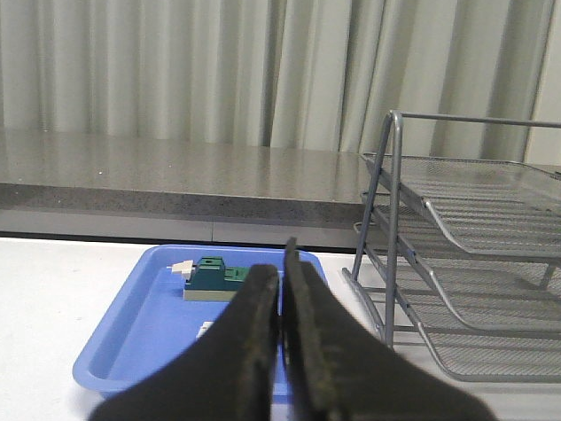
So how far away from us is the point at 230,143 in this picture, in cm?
That's 125.1 cm.
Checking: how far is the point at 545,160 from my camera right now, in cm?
Its depth is about 130.7 cm.
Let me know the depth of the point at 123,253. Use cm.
I'd estimate 71.1 cm.
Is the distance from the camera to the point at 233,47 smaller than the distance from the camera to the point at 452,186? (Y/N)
N
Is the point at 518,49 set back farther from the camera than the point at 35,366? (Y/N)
Y
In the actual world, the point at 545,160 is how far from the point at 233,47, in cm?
Roughly 97.7 cm.
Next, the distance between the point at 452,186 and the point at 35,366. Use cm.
Around 55.8 cm.
